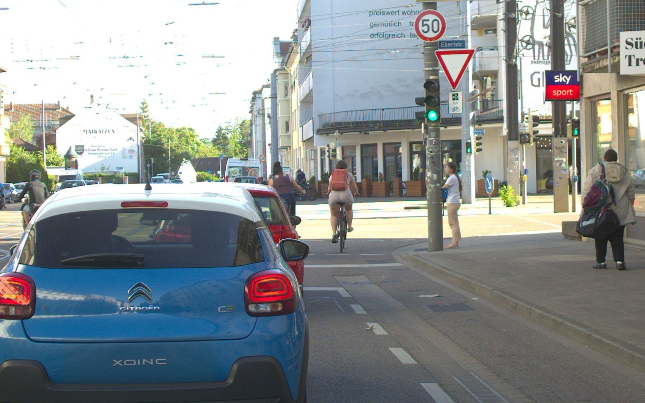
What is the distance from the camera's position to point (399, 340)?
12.0 m

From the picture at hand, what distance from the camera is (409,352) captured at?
36.5 feet

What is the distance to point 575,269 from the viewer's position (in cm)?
1730

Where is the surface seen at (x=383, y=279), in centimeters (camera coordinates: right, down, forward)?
(93, 117, 1913)

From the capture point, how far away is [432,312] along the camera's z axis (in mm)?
14453

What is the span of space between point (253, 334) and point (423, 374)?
13.1 ft

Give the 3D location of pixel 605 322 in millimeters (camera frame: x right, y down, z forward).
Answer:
(2636, 1118, 11822)

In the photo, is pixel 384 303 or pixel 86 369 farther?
pixel 384 303

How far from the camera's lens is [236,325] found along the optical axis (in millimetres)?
6140

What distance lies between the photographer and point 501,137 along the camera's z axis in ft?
221

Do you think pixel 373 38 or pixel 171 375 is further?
pixel 373 38

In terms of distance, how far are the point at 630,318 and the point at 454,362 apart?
225 centimetres

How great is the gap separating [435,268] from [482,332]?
26.6ft

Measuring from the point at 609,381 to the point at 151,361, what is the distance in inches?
175

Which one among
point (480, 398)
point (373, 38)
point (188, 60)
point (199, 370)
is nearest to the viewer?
point (199, 370)

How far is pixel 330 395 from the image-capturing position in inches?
352

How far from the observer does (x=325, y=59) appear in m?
73.9

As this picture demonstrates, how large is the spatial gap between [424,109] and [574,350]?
6378 centimetres

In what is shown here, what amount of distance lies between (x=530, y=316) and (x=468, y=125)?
2045 inches

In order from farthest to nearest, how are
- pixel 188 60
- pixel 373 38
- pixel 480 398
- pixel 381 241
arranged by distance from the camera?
pixel 373 38 → pixel 188 60 → pixel 381 241 → pixel 480 398

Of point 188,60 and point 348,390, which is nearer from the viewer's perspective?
point 348,390

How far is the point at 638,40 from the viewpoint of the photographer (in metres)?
17.8

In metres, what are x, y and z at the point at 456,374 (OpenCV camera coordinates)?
(1.06, 1.36, 10.06)
